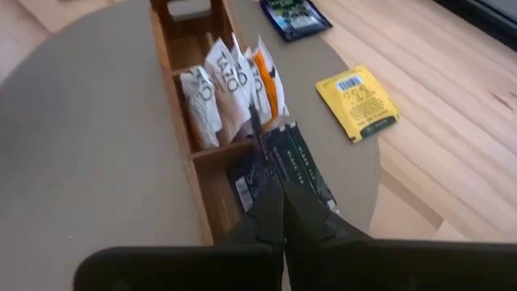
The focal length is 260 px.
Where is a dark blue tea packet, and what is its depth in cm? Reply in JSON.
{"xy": [296, 18], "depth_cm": 31.3}
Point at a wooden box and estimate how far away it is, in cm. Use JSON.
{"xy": [183, 37], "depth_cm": 28.5}
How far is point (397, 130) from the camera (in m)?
0.272
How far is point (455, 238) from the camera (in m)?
0.234
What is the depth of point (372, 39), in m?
0.318
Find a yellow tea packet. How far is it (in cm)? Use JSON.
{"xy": [356, 97], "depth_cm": 27.5}
